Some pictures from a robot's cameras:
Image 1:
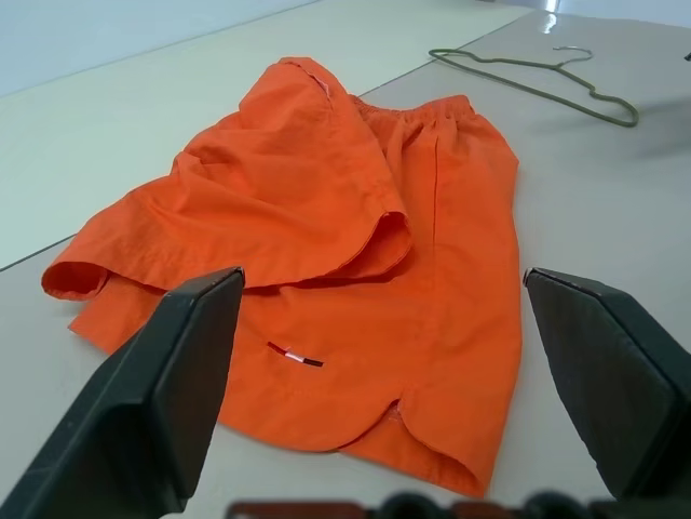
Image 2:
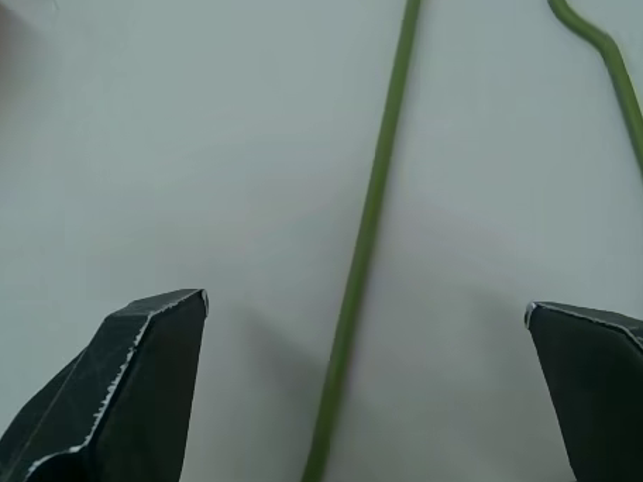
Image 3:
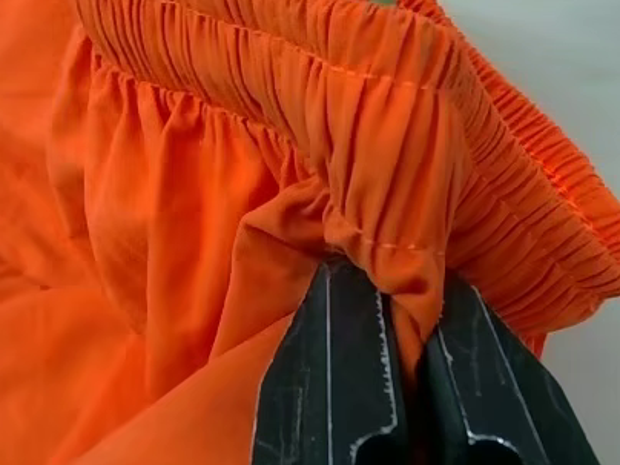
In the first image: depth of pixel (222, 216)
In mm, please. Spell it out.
three hundred eight millimetres
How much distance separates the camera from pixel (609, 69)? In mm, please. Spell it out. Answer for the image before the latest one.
one hundred sixty-five millimetres
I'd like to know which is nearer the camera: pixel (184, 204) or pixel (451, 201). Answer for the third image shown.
pixel (451, 201)
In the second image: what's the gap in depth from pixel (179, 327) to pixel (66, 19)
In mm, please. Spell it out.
eighty-six millimetres
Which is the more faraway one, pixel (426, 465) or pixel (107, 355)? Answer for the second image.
pixel (426, 465)
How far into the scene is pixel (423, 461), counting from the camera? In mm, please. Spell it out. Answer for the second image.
one hundred twenty-one millimetres
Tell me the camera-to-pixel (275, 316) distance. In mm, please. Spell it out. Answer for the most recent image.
ninety-nine millimetres
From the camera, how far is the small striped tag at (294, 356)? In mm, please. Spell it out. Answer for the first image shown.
two hundred thirty millimetres
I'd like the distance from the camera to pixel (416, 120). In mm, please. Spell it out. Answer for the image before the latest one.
one hundred fifty-eight millimetres
